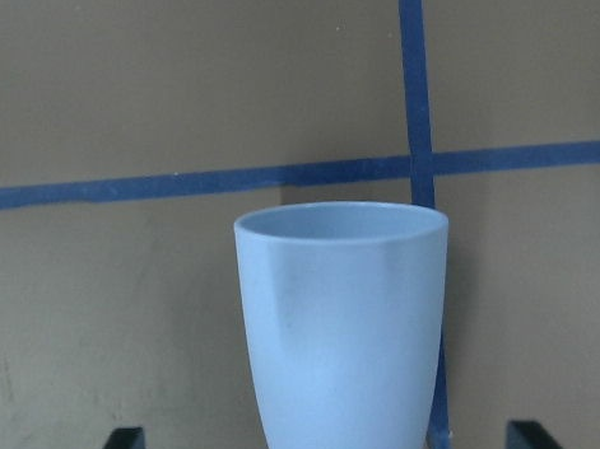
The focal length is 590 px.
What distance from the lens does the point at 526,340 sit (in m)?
0.264

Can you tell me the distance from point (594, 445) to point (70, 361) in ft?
0.776

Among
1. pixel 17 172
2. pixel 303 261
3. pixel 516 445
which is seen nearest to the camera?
pixel 516 445

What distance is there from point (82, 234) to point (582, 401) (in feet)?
0.764

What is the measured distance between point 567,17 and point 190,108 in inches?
6.42

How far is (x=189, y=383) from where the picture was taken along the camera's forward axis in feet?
0.861

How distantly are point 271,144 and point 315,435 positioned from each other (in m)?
0.120

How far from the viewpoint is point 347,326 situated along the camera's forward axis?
0.193m

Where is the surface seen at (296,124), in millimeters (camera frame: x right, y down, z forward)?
(-2, -43, 254)

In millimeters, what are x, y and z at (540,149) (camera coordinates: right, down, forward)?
(103, -32, 256)

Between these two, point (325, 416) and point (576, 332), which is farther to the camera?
point (576, 332)

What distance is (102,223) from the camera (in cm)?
25.6

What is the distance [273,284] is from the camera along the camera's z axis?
198 millimetres

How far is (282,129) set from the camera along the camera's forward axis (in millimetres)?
254

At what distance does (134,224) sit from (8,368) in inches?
3.44

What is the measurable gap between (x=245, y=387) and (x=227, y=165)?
0.324 feet

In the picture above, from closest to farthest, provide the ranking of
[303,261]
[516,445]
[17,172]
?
[516,445] → [303,261] → [17,172]

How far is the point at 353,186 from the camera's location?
0.840 feet

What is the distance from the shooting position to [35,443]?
0.263 m

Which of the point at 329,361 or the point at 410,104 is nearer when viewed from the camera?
the point at 329,361

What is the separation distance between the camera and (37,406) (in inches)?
10.32

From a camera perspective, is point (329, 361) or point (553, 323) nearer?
point (329, 361)

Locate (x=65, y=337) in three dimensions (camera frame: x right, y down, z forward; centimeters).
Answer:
(-10.4, 5.1, 26.0)
